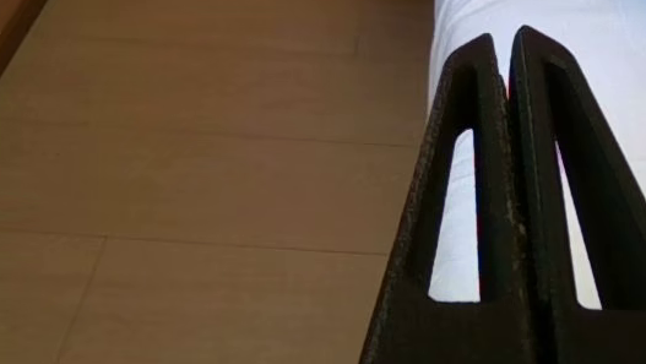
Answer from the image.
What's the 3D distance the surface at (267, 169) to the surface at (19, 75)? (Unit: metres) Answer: 0.47
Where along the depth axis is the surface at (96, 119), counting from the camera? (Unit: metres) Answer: 1.28
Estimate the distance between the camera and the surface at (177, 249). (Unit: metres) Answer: 1.12
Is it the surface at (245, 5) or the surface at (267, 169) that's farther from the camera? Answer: surface at (245, 5)
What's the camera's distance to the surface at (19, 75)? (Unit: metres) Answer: 1.36
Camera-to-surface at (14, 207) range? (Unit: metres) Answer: 1.18
